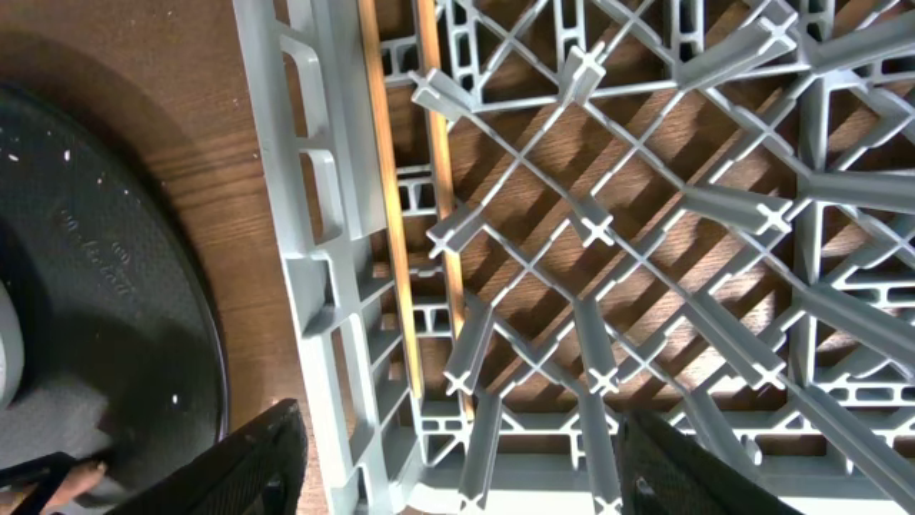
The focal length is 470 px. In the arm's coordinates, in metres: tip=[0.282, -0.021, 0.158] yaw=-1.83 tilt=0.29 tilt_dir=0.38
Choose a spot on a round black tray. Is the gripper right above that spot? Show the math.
Round black tray: at (122, 398)
Where the gripper would land: (508, 261)
Offset right in the image ≈ -0.266 m
Offset up in the image ≈ -0.108 m
Image right, in the arm's axes = (cos(yaw), sin(yaw)) = (cos(-1.83), sin(-1.83)) = (-0.256, -0.967)
Image up, in the arm's axes = (-sin(yaw), cos(yaw)) = (0.967, -0.256)
Move = offset right × image right + offset up × image up = -0.266 × (-0.256, -0.967) + (-0.108) × (0.967, -0.256) = (-0.036, 0.285) m
Target = tip + move = (0.282, -0.021) + (-0.036, 0.285) = (0.246, 0.264) m
Length of the move = √((-0.036)² + 0.285²) = 0.287 m
Lined up (within 0.02 m)? 0.287 ≥ 0.02, so no
